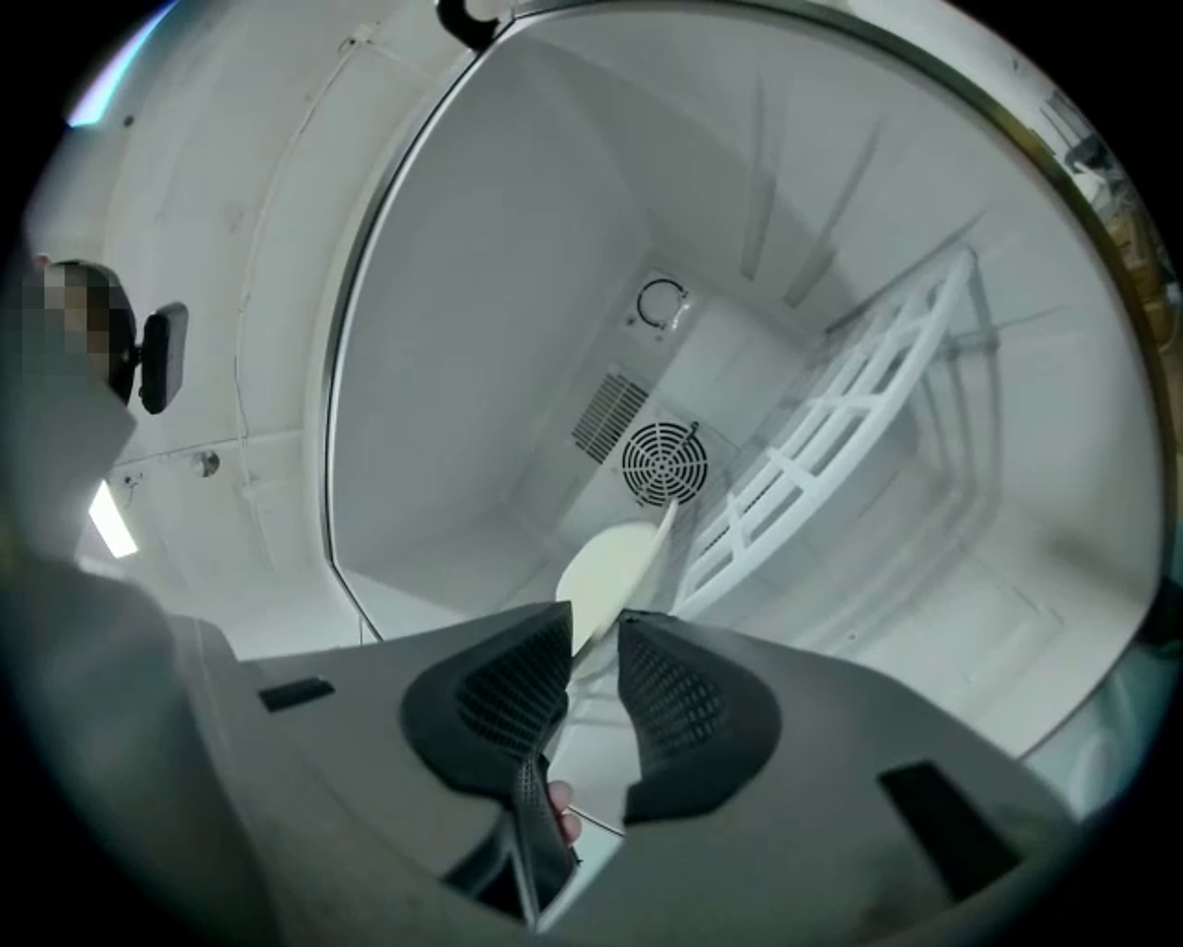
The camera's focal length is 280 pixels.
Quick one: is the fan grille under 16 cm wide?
yes
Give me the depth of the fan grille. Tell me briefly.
The fan grille sits 25 cm from the camera.
